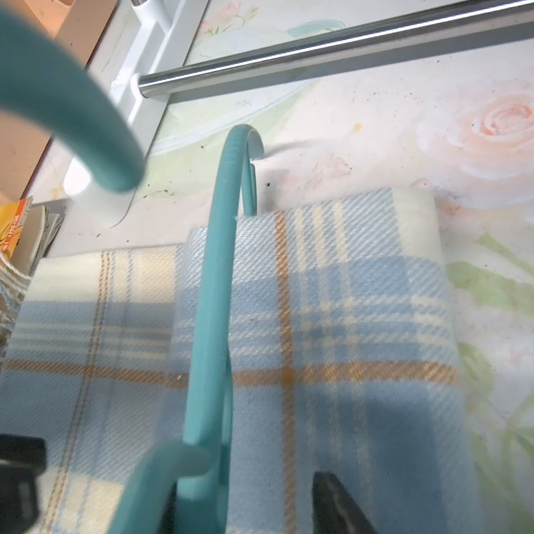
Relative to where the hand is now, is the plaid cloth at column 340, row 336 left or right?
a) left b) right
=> b) right
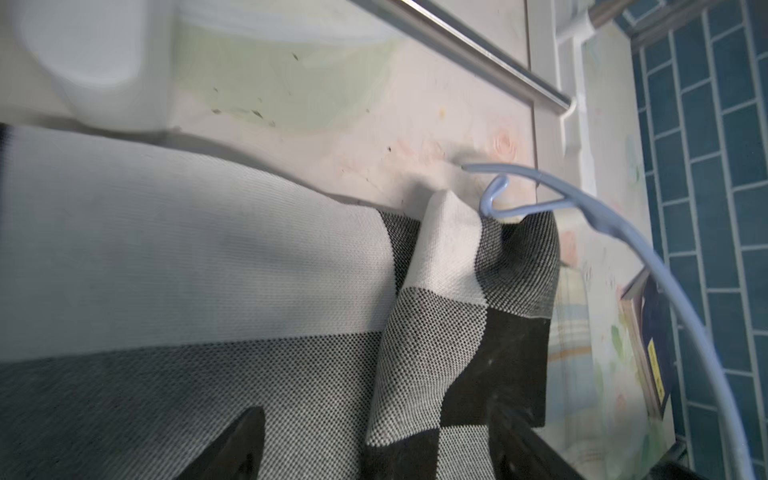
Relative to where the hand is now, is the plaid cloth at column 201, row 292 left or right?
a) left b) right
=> a) left
